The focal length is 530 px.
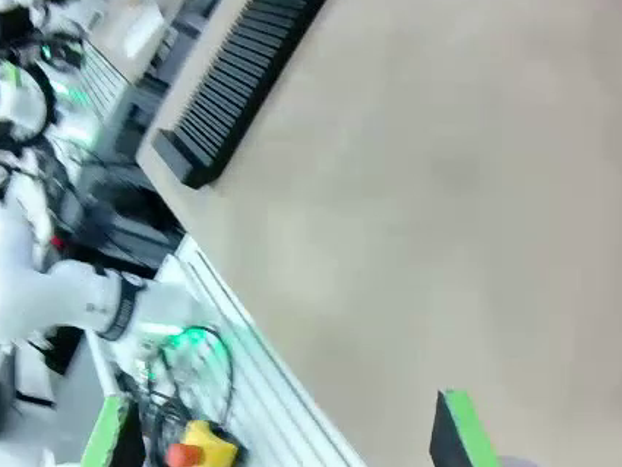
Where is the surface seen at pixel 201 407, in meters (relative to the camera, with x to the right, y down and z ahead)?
(-0.182, 0.293, 0.837)

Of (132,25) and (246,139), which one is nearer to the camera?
(246,139)

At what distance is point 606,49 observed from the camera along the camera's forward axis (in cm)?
36.5

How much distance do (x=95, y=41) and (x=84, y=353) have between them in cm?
169.3

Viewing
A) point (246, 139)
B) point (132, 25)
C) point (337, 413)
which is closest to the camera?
point (337, 413)

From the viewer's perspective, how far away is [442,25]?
0.506 meters

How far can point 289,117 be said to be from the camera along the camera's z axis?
2.129 feet

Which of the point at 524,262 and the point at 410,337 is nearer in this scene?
the point at 524,262

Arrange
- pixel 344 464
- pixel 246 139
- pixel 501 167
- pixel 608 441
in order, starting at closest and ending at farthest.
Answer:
pixel 608 441 → pixel 501 167 → pixel 344 464 → pixel 246 139

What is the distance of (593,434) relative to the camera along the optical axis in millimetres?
292

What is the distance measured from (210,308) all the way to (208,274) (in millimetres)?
68

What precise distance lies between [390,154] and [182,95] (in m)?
0.507

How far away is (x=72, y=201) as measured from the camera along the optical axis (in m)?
1.788

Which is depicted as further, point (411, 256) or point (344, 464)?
point (344, 464)

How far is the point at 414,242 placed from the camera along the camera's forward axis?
1.487 feet

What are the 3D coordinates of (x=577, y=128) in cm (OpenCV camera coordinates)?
(20.8, -8.3, 37.0)

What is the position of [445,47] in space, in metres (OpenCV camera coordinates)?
(0.137, -0.186, 0.496)

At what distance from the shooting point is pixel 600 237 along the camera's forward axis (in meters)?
0.333

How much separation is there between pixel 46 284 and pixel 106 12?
1971mm

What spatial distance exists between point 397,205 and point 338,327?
0.410 feet

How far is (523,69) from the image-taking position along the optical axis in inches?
16.57

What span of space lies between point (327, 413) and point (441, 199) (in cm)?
21.6

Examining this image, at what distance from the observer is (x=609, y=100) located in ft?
1.162
